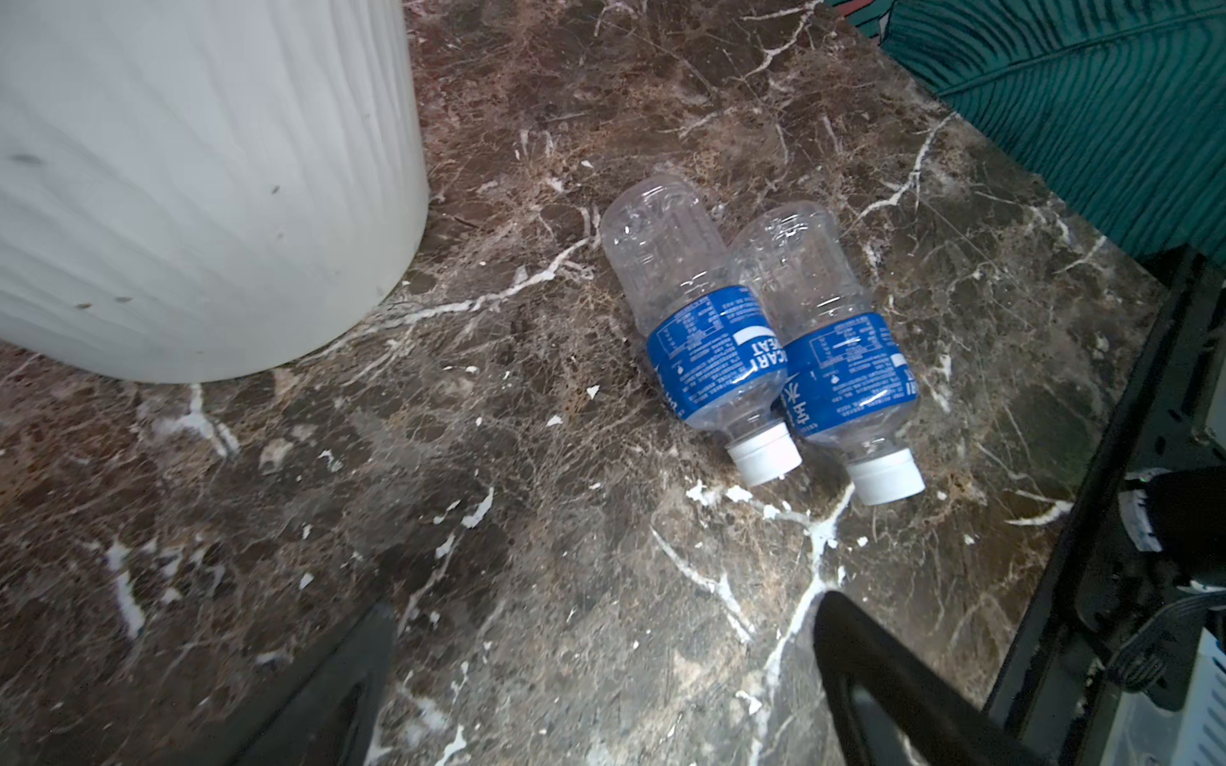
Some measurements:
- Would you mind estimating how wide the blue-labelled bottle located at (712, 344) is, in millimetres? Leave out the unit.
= 61
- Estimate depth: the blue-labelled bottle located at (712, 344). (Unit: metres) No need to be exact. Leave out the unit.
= 0.21
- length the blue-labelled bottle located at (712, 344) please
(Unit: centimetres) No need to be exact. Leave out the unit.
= 16
